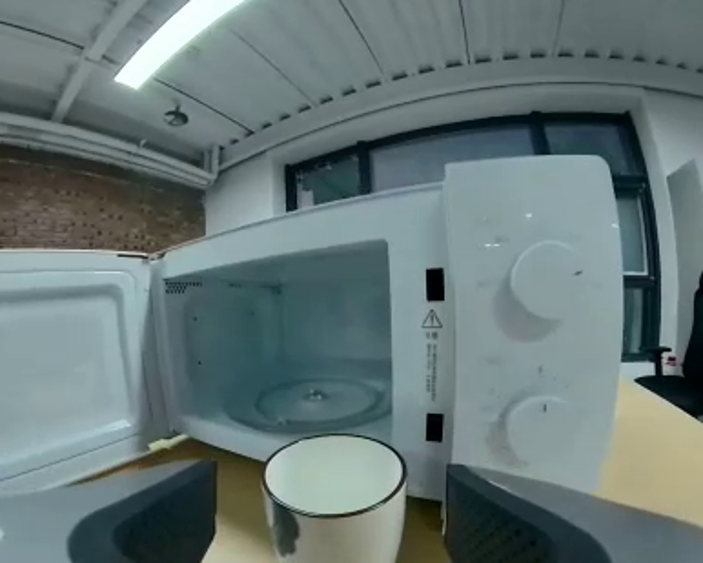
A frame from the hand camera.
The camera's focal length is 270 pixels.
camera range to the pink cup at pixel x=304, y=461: No pink cup visible
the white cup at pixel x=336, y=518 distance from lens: 86 millimeters
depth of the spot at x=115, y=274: 249 millimeters
